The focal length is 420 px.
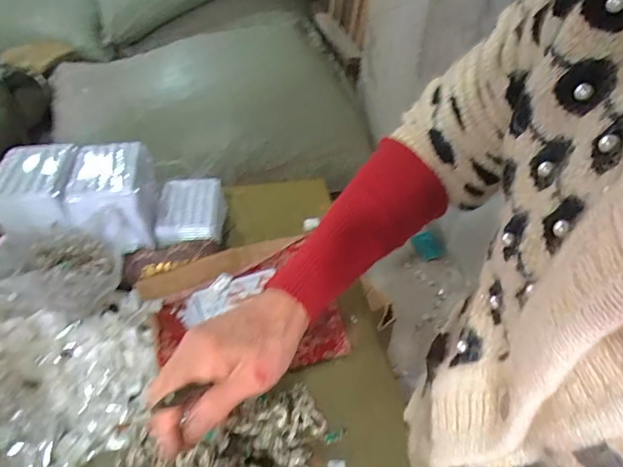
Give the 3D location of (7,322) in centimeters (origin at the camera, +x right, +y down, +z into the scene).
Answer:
(-35.8, 10.4, 49.1)

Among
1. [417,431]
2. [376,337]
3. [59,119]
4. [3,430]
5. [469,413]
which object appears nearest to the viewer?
[469,413]

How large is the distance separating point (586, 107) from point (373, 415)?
43.4 centimetres

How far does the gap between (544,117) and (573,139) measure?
2.1cm

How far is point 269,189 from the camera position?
2.685 feet

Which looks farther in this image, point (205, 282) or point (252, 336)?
point (205, 282)

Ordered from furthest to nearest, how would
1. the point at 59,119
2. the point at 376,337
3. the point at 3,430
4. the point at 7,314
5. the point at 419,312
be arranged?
the point at 419,312 > the point at 59,119 > the point at 376,337 > the point at 7,314 > the point at 3,430

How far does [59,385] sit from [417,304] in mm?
1360

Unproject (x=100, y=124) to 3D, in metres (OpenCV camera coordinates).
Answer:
(-0.741, -0.383, 1.467)

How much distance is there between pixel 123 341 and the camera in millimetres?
525

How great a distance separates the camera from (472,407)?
22.8 centimetres

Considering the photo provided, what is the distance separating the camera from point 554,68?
211 millimetres

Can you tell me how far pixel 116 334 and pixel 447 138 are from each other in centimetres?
45.3

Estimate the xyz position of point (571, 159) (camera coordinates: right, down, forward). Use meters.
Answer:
(0.127, -0.036, 0.204)

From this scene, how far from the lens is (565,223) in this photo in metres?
0.19

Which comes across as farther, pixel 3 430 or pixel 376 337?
pixel 376 337

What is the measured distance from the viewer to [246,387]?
281mm

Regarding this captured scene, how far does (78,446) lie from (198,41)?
1382 millimetres

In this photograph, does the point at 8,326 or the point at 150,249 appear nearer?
the point at 8,326

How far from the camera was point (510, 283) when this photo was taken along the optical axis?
0.745 ft

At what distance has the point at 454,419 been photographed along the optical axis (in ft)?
0.76

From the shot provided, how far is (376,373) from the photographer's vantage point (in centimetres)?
56.1

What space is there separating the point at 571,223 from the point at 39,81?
152.8 cm
